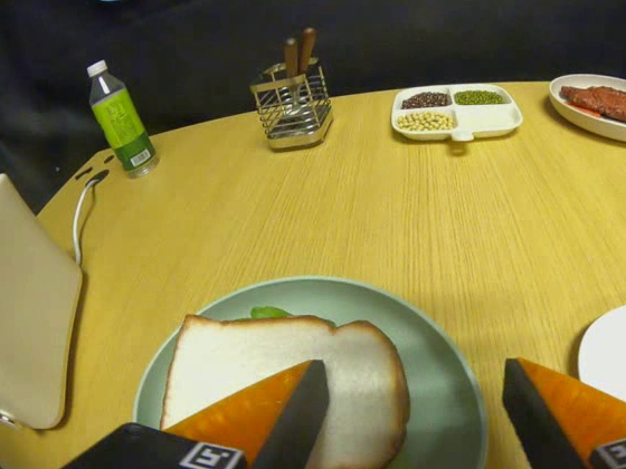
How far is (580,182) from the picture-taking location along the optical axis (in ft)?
0.858

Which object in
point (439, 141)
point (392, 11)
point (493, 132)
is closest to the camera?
point (493, 132)

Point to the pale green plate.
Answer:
(442,468)

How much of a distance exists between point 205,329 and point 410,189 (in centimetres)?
22.4

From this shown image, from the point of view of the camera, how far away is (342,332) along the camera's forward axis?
18.3cm

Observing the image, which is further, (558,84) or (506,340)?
(558,84)

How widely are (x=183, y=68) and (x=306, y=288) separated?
1.889ft

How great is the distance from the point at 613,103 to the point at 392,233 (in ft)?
1.110

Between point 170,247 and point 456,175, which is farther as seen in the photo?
point 170,247

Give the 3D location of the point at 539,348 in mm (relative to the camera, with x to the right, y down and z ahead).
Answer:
(127, 80, 175)

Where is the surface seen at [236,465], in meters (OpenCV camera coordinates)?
(-0.025, 0.067, 0.076)

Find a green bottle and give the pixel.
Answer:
(121, 118)

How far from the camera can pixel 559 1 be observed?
1.222 feet

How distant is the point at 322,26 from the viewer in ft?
1.635

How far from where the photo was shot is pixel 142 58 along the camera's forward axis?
573 mm

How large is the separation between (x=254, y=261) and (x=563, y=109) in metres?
0.380

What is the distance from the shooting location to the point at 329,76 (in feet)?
1.851

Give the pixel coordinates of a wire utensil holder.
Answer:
(293,105)

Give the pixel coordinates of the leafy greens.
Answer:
[271, 313]

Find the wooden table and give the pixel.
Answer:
(475, 222)

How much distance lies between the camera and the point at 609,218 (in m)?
0.221

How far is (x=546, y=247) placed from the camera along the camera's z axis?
8.95 inches
